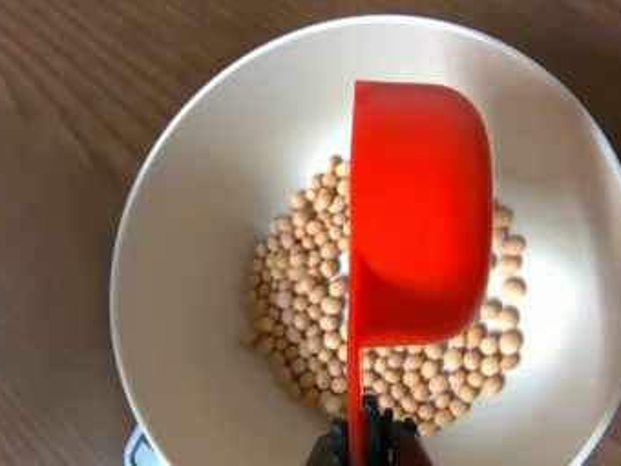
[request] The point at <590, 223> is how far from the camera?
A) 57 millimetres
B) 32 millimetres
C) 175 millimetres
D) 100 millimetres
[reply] C) 175 millimetres
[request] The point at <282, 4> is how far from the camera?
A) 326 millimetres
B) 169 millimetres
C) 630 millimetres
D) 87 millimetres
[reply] A) 326 millimetres
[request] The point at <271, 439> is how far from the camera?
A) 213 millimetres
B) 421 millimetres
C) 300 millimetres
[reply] A) 213 millimetres
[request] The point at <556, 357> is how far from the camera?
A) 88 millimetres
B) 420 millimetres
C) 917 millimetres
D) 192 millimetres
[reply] D) 192 millimetres
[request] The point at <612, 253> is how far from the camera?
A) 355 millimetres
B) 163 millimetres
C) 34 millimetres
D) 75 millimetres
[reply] B) 163 millimetres
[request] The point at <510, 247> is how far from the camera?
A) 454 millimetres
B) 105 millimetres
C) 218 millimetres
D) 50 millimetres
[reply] C) 218 millimetres
